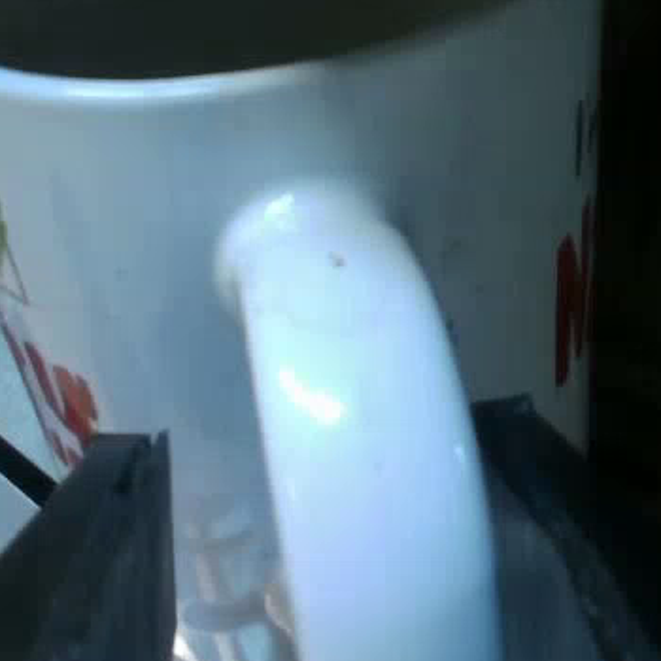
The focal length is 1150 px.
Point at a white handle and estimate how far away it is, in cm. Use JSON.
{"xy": [372, 457], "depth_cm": 8.8}
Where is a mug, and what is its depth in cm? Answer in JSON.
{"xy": [259, 118], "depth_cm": 10.3}
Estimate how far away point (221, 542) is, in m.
0.14
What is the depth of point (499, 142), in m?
0.12
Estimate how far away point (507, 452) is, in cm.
10.5
